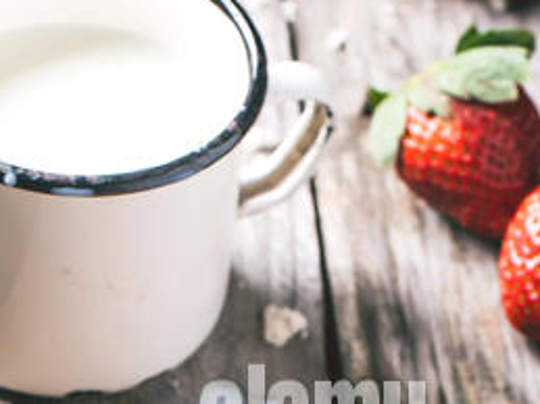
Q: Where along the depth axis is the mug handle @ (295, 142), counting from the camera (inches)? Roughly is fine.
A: around 18 inches
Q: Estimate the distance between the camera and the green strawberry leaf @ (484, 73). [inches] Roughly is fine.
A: around 19 inches
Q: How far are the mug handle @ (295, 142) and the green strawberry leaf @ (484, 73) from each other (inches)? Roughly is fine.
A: around 2 inches
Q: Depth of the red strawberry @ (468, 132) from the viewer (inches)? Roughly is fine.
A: around 19 inches
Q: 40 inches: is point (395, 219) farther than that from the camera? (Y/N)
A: N
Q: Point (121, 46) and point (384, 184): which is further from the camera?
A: point (384, 184)
